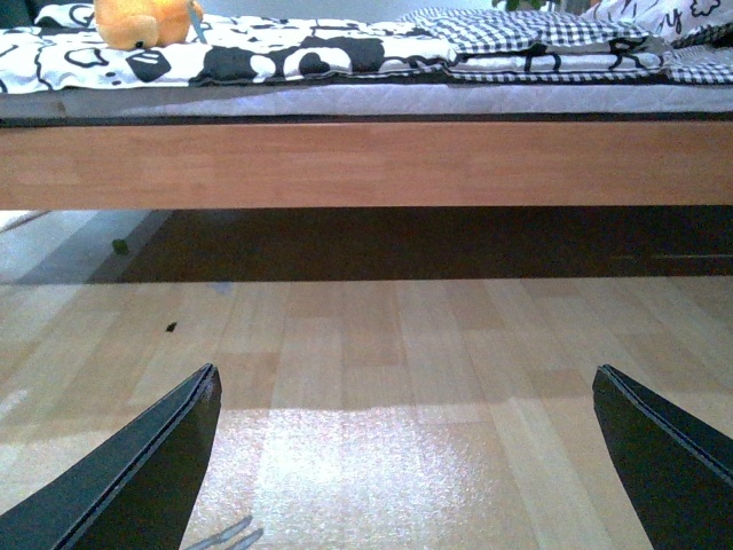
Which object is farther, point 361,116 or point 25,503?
point 361,116

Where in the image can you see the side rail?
[368,167]

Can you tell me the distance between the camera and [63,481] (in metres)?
0.067

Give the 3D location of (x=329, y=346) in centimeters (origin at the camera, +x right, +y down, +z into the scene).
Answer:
(-7.7, 13.9, 95.5)

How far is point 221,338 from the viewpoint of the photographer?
3.166 ft

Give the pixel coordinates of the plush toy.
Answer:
(143, 20)

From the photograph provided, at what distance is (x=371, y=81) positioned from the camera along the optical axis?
2.825 ft

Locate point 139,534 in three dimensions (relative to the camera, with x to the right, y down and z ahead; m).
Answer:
(-0.036, 0.041, 0.072)

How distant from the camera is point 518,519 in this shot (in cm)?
61.5

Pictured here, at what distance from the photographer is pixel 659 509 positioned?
8.2 cm

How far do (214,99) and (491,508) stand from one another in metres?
0.831

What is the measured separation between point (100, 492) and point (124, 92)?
0.953m

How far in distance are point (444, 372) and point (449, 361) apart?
0.036 metres

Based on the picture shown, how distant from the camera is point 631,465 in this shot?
88 millimetres

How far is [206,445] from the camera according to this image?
0.094m

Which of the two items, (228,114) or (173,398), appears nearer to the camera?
(173,398)

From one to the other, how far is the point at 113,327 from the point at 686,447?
3.599 ft

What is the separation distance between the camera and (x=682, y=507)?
7.7 centimetres

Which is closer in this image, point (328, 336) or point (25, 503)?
point (25, 503)
